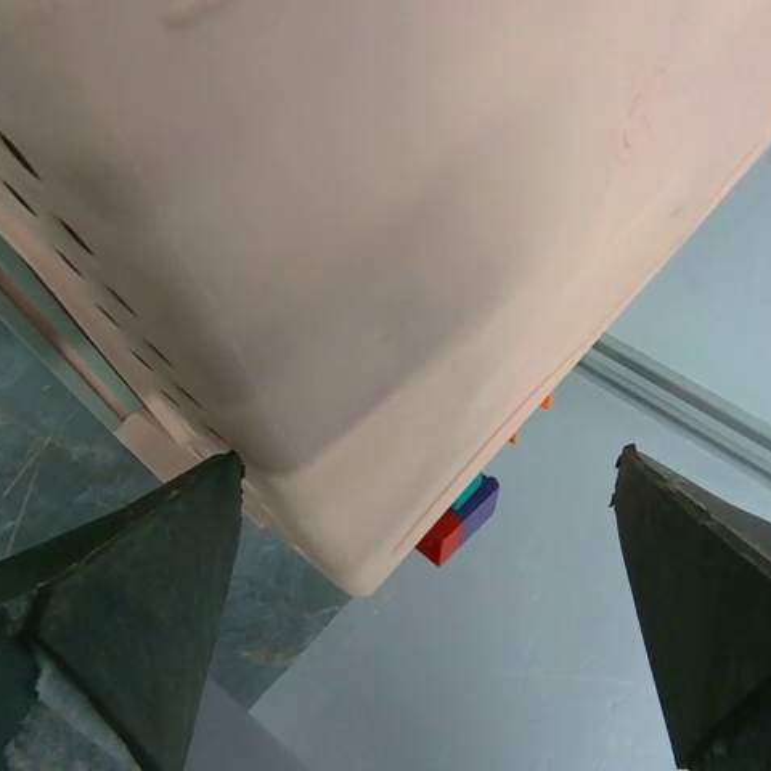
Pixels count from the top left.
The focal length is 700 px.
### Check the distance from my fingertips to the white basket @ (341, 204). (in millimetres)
59

